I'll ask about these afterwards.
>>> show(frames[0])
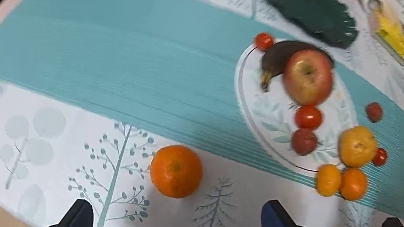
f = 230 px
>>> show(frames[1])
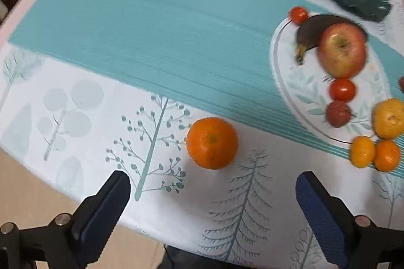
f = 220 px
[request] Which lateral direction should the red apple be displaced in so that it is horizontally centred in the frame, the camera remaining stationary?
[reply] left
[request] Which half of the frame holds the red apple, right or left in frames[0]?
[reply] right
